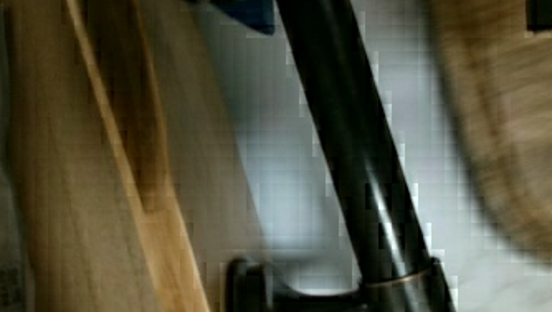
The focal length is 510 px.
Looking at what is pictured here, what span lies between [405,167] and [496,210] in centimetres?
4.3

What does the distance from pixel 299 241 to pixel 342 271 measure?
0.079 feet

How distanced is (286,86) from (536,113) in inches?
4.29

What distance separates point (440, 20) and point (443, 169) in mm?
65

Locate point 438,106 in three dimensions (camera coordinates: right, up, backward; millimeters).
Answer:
(74, 22, -228)

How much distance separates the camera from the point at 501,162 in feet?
0.691

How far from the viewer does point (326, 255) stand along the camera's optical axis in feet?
0.773

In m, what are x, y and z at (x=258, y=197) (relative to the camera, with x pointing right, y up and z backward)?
(-0.008, -0.020, -0.241)

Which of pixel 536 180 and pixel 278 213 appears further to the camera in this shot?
pixel 278 213

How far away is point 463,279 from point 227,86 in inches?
5.54

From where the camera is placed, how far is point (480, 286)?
0.739 feet

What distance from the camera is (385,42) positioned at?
0.232 meters

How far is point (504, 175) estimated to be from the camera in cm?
21.0

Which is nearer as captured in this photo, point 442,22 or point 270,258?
point 442,22

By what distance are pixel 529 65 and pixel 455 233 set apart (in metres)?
0.079

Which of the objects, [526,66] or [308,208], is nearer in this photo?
[526,66]

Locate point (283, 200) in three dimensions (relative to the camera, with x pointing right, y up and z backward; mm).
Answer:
(4, -21, -239)

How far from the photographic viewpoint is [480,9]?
21.4cm

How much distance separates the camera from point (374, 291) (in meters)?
0.144

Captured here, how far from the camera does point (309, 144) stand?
0.237 meters

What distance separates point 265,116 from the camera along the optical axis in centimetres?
24.1
